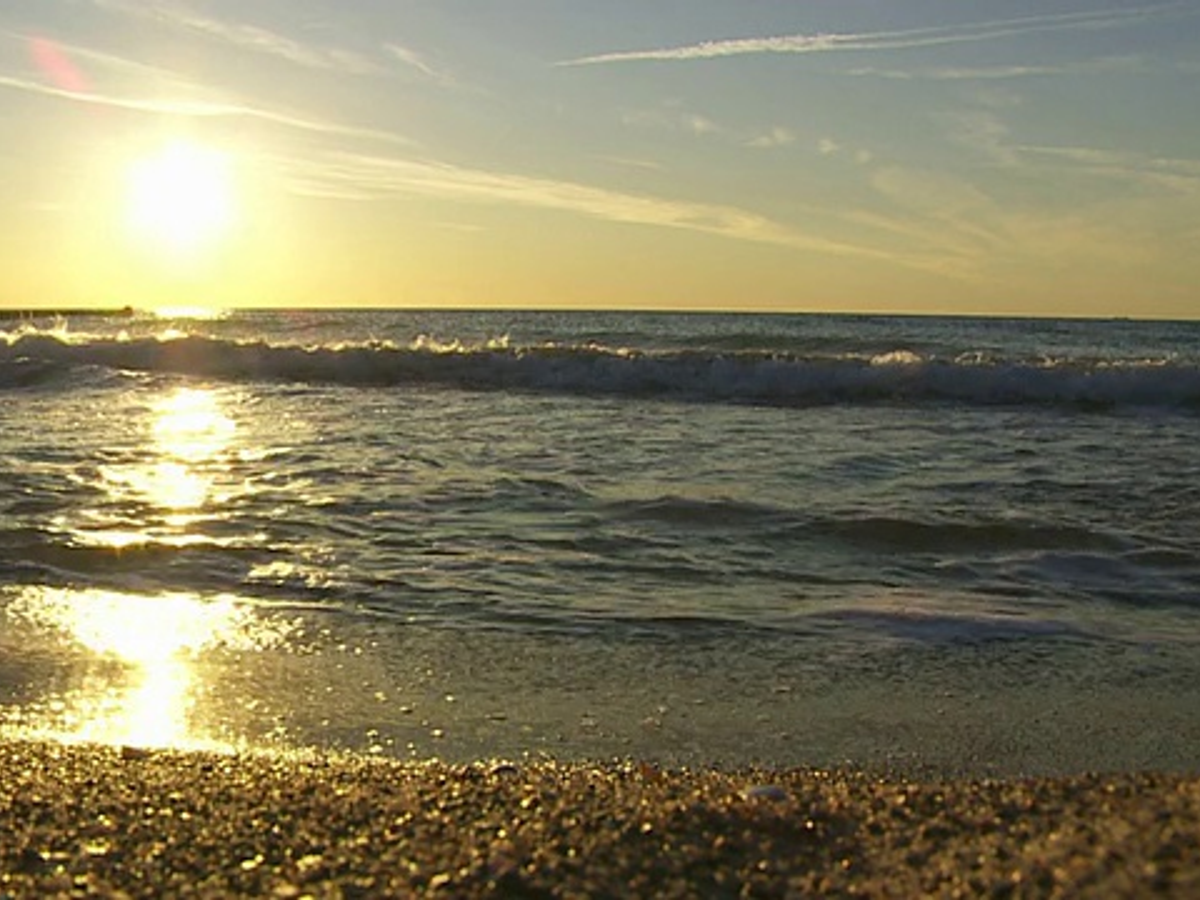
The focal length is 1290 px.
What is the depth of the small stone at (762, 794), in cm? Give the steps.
Endpoints: (739, 795), (786, 791)
Real size ≈ 9.4 cm
Size in pixels = √((786 − 739)² + (795 − 791)²) = 47 px
Distance = focal length × real size ÷ size in pixels = 1290 × 9.4 ÷ 47 = 258.0 cm
